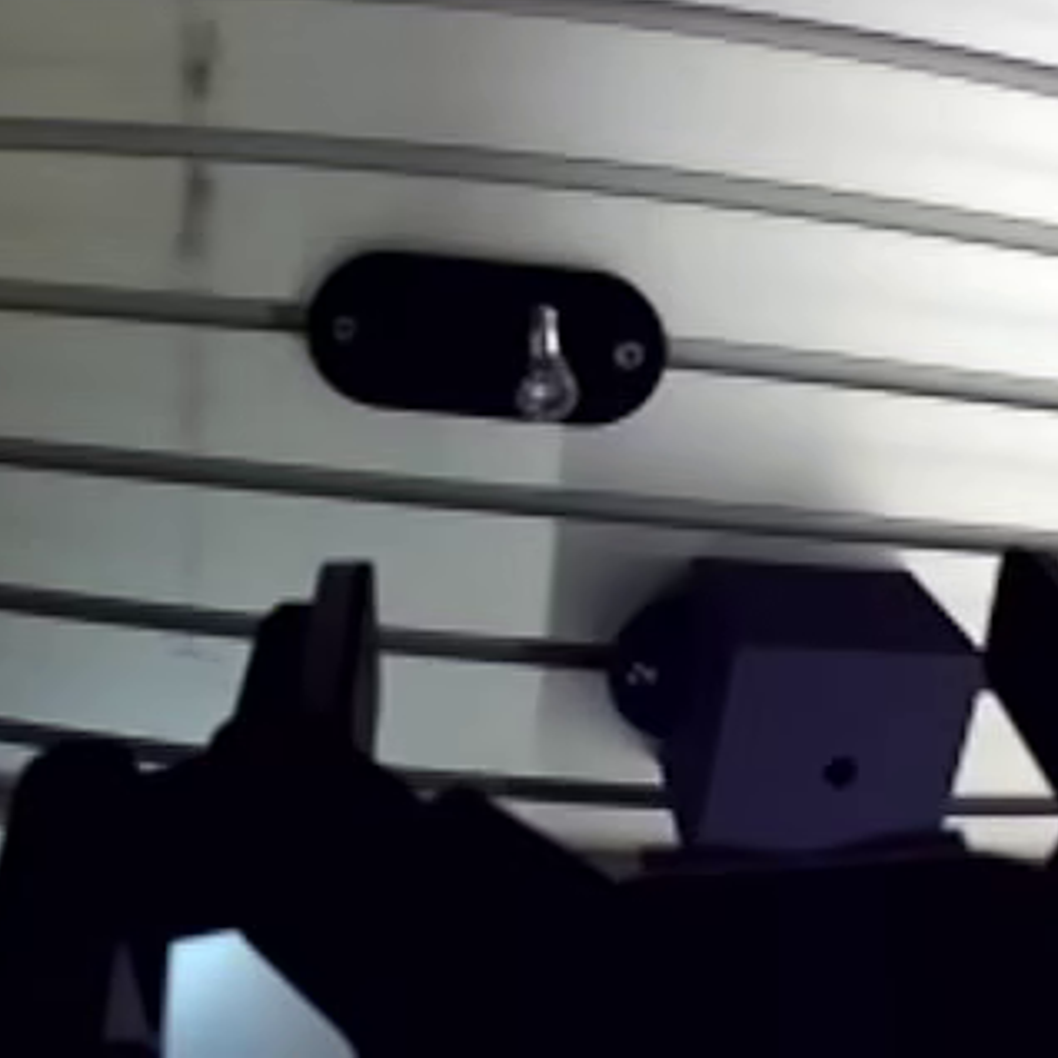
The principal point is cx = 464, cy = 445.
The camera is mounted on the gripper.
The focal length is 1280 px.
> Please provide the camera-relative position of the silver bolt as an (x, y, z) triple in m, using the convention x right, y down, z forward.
(0.021, -0.023, 0.351)
